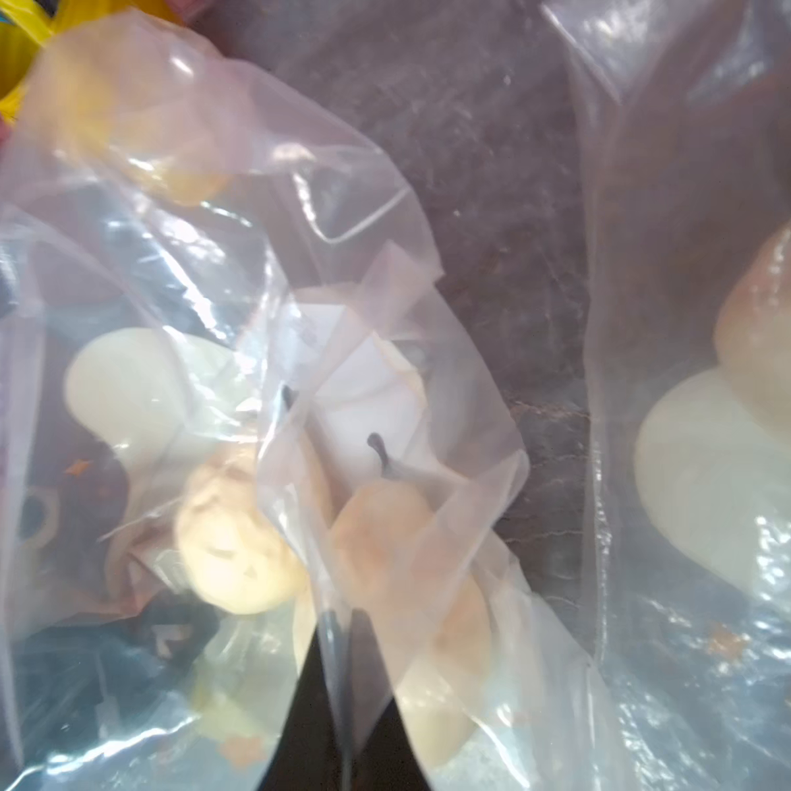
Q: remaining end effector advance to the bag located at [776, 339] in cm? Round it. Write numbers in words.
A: Five centimetres
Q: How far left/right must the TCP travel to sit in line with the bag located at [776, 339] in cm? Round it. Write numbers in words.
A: Eleven centimetres right
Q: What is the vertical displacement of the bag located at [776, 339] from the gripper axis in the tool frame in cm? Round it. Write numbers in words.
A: Five centimetres up
